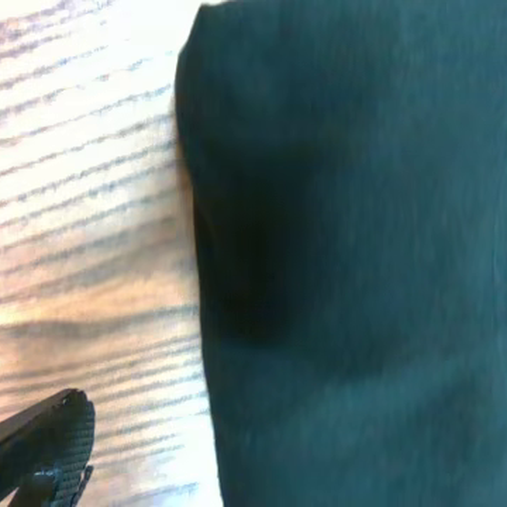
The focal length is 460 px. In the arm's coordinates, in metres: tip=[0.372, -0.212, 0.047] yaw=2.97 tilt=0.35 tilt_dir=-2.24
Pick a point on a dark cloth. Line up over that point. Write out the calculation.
Dark cloth: at (452, 211)
Spot straight below the gripper: (281, 336)
Gap right in the image ≈ 0.054 m
Gap up in the image ≈ 0.040 m
Image right, in the arm's axes = (cos(yaw), sin(yaw)) = (cos(2.97), sin(2.97)) = (-0.985, 0.171)
Image up, in the arm's axes = (-sin(yaw), cos(yaw)) = (-0.171, -0.985)
Move = gap right * image right + gap up * image up = 0.054 * (-0.985, 0.171) + 0.040 * (-0.171, -0.985) = (-0.060, -0.030) m
Target = tip + move = (0.372, -0.212) + (-0.060, -0.030) = (0.312, -0.242) m
Distance to move = sqrt((-0.060)^2 + (-0.030)^2) = 0.067 m
Lined up before moving (within 0.02 m)? 0.067 >= 0.02, so no
